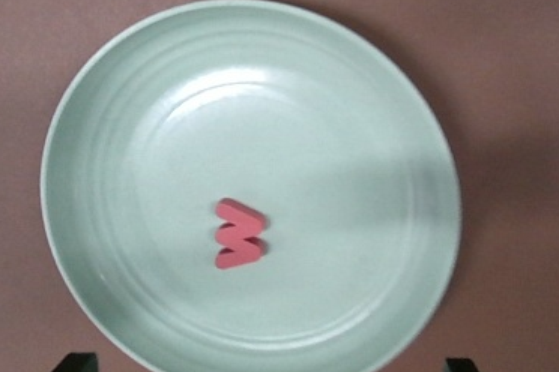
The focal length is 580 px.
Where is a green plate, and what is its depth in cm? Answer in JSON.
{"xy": [259, 104], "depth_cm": 27.9}
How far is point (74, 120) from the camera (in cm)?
27.6
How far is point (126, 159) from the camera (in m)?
0.293
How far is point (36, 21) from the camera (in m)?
0.287
